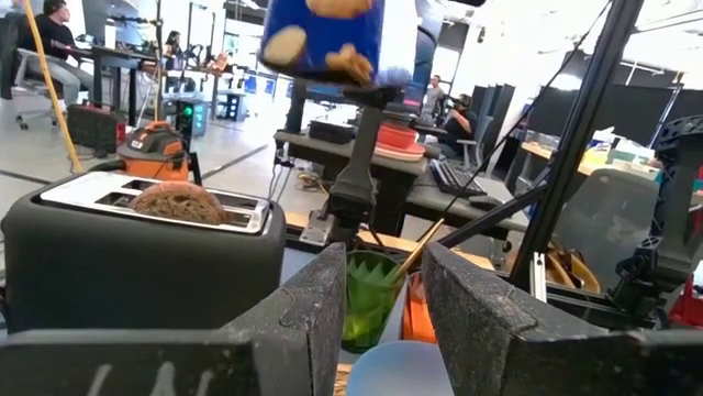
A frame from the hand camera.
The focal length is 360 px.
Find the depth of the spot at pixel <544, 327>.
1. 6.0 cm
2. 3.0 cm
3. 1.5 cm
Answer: 1.
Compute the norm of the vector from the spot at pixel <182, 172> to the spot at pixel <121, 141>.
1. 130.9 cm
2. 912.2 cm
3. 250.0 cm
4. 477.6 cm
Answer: 1.
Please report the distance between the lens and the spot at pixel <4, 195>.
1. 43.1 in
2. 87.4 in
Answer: 2.
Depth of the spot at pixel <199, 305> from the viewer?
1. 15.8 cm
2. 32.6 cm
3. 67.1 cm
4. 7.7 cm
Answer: 2.
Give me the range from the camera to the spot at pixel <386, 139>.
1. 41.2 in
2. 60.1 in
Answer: 1.
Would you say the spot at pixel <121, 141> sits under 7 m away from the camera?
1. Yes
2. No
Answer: 1.
